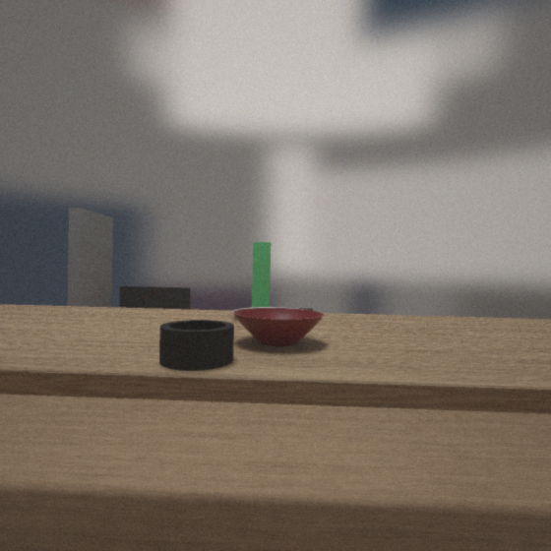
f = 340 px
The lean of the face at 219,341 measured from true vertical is 0 deg.
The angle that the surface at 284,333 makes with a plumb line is 44 deg.
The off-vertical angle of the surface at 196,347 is 0 deg.
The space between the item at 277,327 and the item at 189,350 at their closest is 0.04 meters.
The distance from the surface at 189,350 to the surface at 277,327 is 0.15 meters.
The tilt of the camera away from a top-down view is 89 deg.
